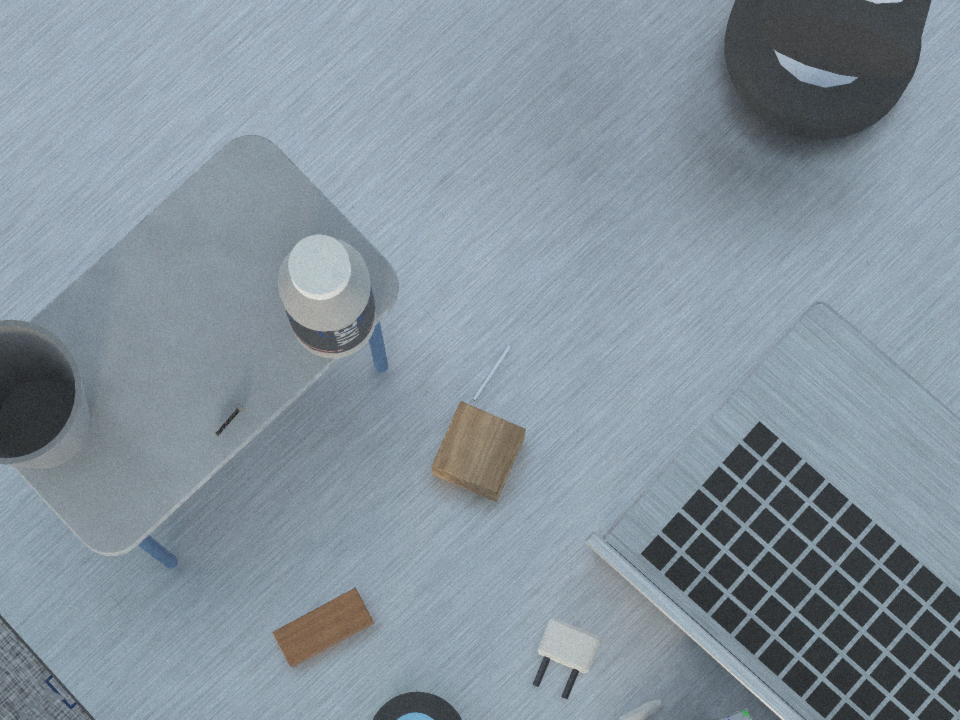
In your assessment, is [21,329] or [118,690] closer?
[21,329]

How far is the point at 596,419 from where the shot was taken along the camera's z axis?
1.513 meters

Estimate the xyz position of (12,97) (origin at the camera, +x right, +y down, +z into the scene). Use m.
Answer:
(-0.299, -0.168, 1.549)

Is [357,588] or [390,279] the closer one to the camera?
[390,279]

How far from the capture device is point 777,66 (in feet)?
4.980

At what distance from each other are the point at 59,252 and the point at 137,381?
0.836ft

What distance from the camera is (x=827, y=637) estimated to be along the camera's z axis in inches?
58.14

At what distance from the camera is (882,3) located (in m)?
1.353

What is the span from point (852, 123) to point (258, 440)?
0.420m

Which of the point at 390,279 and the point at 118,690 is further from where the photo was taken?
the point at 118,690

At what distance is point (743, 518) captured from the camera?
149.0 centimetres

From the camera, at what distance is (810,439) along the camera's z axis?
4.919 ft

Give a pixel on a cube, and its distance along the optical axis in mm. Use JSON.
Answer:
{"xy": [478, 451], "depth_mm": 1466}

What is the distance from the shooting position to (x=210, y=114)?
154.7 centimetres

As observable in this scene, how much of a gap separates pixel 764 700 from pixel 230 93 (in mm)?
538

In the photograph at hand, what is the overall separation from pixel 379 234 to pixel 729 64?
0.810ft

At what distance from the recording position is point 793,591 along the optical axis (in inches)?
58.34

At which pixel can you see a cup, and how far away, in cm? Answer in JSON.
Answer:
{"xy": [39, 398], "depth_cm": 129.7}

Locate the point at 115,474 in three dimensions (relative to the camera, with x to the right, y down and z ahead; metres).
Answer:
(-0.195, 0.061, 1.294)
